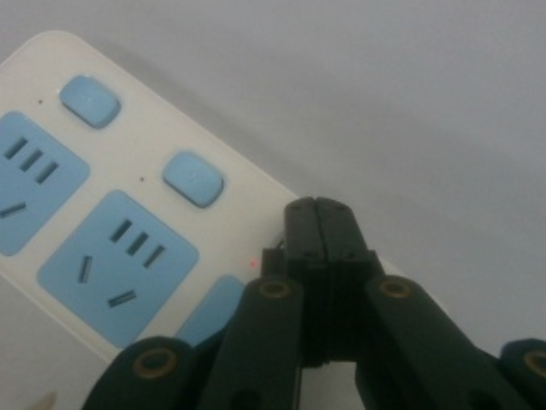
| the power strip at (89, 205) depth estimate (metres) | 0.109 |
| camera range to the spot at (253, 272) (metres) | 0.107 |
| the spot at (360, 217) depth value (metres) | 0.144 |
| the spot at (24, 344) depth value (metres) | 0.128 |
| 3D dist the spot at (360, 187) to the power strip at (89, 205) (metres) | 0.096 |
